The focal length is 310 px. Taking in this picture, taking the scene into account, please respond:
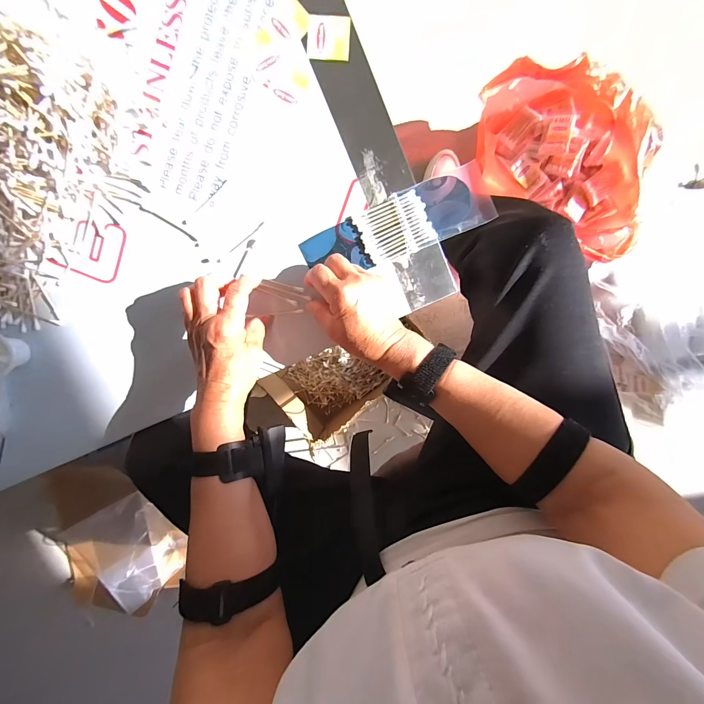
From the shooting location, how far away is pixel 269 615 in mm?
269

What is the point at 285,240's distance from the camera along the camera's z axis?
0.361m

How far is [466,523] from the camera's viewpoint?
0.287 m

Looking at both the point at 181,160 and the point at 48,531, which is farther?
the point at 48,531

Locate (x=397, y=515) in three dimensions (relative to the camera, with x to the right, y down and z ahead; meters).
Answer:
(0.047, 0.166, 0.320)

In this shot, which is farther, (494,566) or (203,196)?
(203,196)

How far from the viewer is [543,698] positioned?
0.424 ft

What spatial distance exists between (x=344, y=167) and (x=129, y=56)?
24.9 centimetres

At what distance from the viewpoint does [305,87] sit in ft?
1.103

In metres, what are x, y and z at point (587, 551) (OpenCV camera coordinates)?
(0.133, 0.113, 0.178)

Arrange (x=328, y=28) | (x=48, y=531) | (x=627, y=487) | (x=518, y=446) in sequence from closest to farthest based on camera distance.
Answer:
(x=627, y=487) → (x=518, y=446) → (x=328, y=28) → (x=48, y=531)

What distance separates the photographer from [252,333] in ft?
1.127

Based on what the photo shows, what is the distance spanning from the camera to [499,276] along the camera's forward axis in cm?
35.8

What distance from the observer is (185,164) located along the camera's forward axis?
0.353 meters

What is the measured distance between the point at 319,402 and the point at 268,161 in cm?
59.2

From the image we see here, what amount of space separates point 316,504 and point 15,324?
0.436m

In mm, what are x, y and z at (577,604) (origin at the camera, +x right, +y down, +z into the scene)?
(106, 119, 147)

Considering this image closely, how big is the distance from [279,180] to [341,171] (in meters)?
0.070

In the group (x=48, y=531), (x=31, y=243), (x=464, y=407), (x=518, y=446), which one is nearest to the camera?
(x=518, y=446)

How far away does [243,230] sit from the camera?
360 mm

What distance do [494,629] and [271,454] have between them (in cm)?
24.3

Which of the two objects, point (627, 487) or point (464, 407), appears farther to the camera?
point (464, 407)

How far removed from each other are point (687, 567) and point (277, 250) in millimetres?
397
